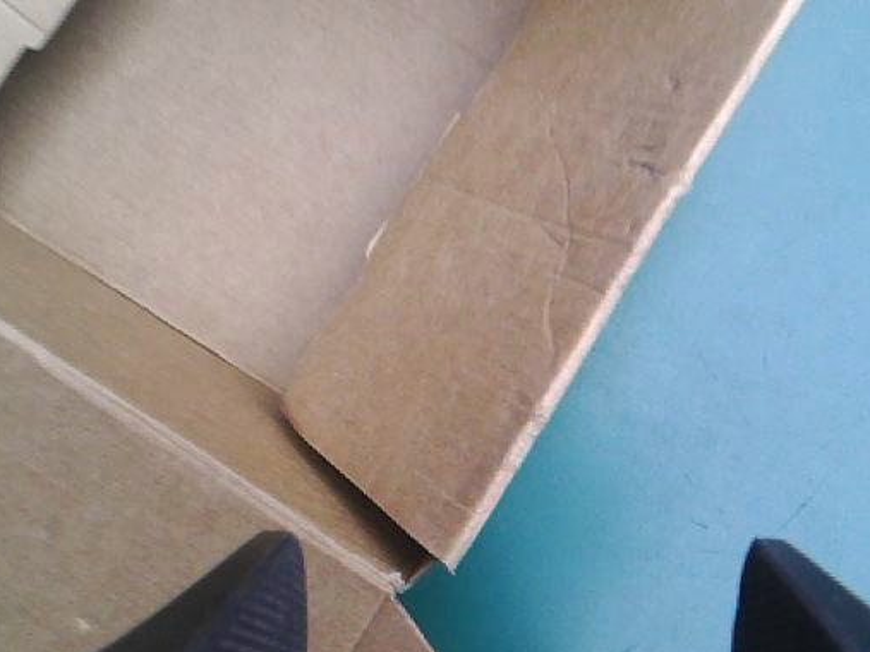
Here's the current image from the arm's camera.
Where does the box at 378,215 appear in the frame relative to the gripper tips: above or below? above
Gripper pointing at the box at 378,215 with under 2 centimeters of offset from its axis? no
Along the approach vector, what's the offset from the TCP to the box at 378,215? about 20.8 centimeters
